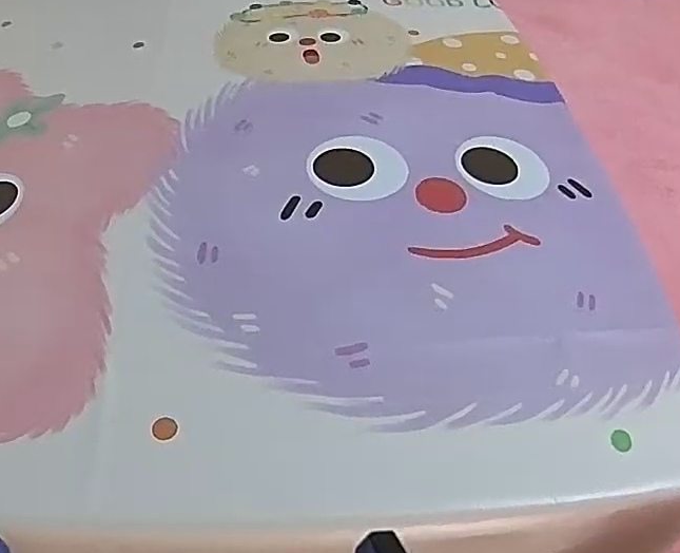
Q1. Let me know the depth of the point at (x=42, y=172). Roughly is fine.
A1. Maybe 17 inches.

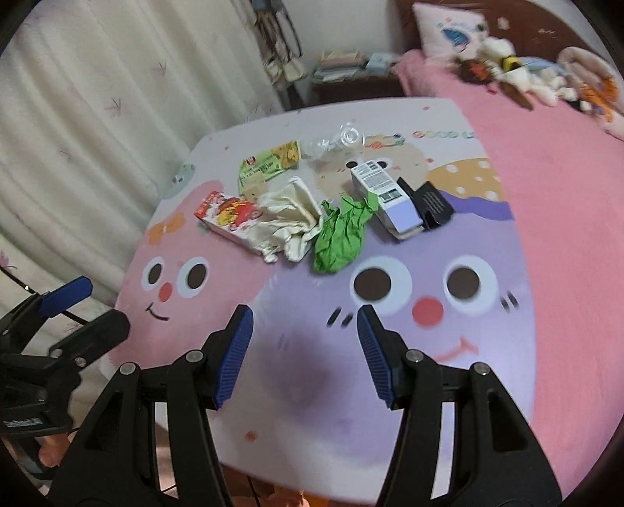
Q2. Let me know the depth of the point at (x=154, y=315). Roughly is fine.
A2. Maybe 12 inches.

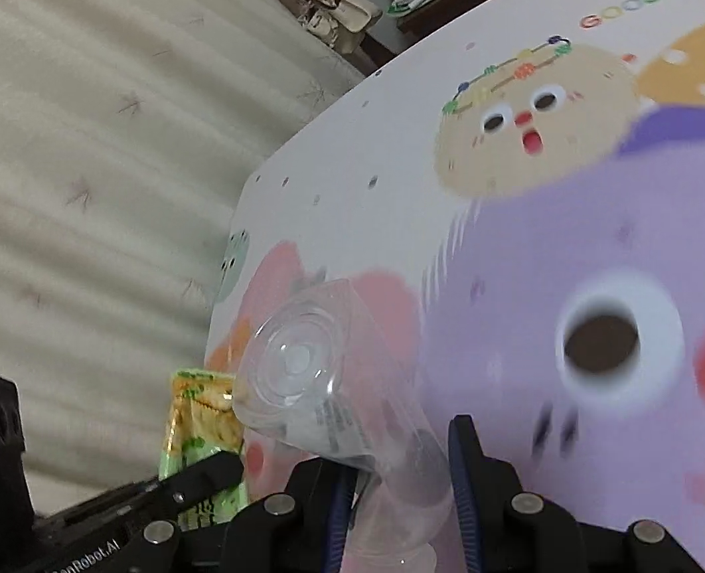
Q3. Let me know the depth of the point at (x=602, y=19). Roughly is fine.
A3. Maybe 9 inches.

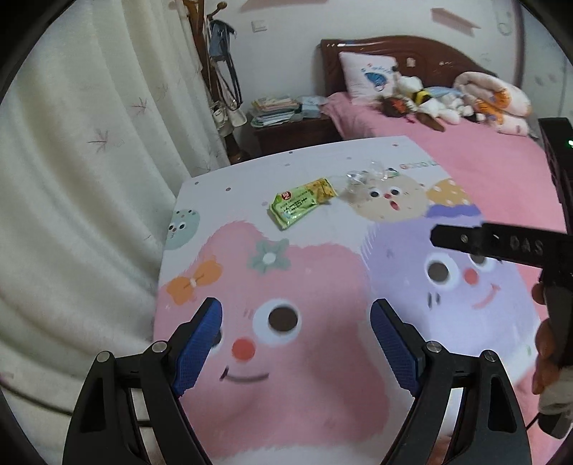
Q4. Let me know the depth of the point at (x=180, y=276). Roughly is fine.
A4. Maybe 15 inches.

